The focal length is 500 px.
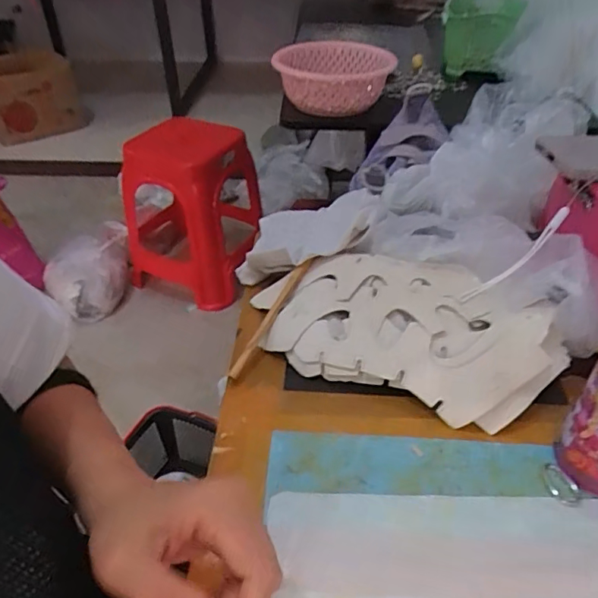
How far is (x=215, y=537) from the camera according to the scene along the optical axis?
0.782 ft

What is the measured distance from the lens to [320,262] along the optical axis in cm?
53.2

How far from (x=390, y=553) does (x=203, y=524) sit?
156mm

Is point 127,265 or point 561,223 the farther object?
point 127,265

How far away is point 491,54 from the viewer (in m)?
1.068

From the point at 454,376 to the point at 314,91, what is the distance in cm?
66.0

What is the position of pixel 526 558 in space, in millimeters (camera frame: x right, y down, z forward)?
(153, 175, 340)

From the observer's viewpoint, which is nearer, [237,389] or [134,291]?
[237,389]

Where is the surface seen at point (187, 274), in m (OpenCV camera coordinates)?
(-0.345, -0.076, 1.555)

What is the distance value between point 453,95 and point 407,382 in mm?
877

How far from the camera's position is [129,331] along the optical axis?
159.3 centimetres

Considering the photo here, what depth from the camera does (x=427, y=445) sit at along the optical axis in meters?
0.401

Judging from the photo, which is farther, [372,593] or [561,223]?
[561,223]

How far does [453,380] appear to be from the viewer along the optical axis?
1.379ft

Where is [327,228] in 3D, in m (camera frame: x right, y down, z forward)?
(0.033, -0.082, 0.587)

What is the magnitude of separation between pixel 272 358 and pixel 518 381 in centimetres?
21.5

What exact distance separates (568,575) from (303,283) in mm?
322

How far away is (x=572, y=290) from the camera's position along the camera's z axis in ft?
1.271

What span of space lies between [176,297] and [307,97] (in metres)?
0.946

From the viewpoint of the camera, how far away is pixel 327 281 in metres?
0.511

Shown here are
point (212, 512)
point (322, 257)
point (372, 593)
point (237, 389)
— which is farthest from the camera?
point (322, 257)

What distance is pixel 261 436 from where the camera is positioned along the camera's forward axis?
41.1 centimetres

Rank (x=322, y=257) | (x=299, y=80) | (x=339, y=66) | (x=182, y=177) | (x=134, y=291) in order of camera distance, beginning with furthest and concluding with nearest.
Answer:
(x=134, y=291) → (x=182, y=177) → (x=339, y=66) → (x=299, y=80) → (x=322, y=257)
